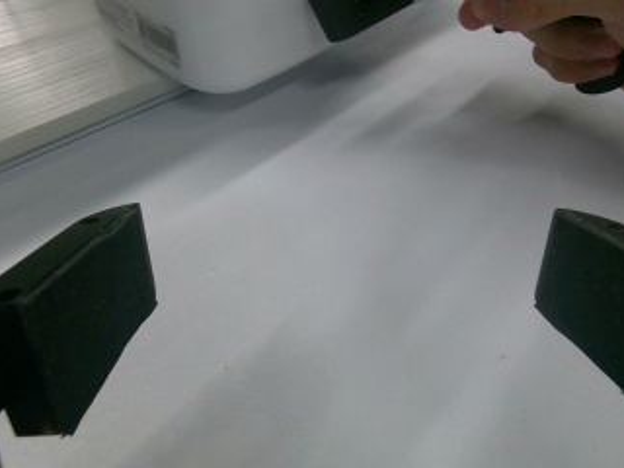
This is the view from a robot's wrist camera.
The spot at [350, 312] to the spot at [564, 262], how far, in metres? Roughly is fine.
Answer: 0.08m
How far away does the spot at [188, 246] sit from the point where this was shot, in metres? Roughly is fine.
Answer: 0.17m
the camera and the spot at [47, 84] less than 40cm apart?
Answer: yes
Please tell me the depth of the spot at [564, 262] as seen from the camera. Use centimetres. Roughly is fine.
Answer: 9cm
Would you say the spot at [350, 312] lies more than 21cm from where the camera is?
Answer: no
